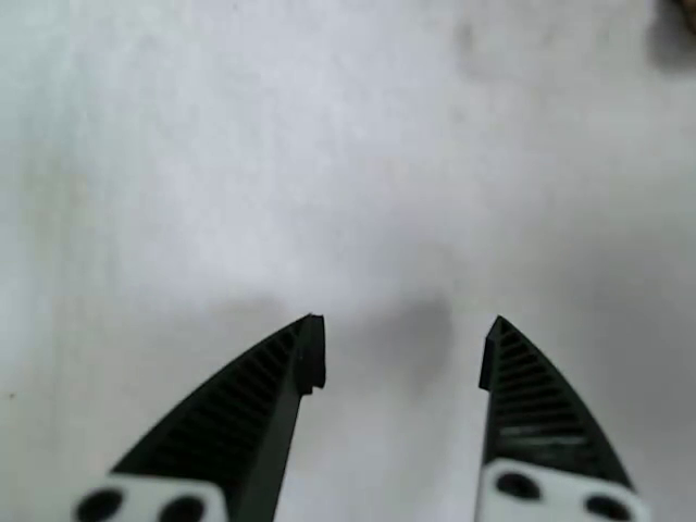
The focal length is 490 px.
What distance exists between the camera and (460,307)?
0.139 m

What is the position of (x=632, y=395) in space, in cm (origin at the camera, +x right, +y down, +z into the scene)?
(7.6, 3.6, 13.2)

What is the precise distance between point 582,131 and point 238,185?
10.2 centimetres

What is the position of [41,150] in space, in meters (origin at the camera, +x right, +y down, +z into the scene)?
(-0.097, -0.035, 0.156)

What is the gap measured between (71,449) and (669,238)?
0.594ft

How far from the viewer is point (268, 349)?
113 mm

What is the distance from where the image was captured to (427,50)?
14.9cm

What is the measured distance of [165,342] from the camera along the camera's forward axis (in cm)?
14.6

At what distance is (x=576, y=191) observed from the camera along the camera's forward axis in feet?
0.459

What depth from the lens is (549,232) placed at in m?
0.139

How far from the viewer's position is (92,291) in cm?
15.0

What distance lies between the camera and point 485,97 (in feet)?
0.478

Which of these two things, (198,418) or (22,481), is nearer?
(198,418)

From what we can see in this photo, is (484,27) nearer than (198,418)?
No

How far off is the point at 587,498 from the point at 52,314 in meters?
0.148

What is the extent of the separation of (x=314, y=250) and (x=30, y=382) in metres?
0.094

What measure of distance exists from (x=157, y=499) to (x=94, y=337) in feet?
0.297

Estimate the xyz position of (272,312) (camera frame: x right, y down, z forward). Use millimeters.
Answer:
(-22, 16, 144)

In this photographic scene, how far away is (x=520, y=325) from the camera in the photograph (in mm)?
137

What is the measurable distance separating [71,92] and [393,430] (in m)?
0.145
